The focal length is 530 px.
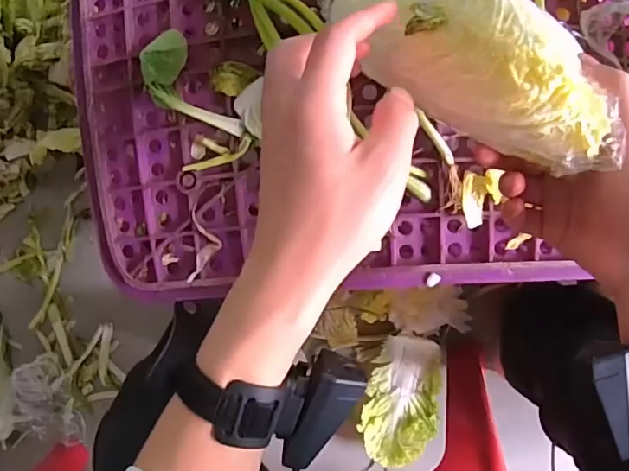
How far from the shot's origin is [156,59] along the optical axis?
403mm

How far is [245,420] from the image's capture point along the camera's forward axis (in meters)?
0.25

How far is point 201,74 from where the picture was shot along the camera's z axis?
421mm

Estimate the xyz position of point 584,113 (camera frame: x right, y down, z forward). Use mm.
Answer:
(139, -71, 252)

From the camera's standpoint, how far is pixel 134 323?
2.894 ft

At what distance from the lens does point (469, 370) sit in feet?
2.45

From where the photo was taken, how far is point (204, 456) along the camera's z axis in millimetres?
256

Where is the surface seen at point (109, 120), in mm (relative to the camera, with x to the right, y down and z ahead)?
(-181, -108, 445)

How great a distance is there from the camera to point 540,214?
33.3cm

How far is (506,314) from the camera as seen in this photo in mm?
773

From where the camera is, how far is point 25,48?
0.70 metres

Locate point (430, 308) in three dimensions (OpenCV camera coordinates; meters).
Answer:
(0.175, 0.109, 0.787)
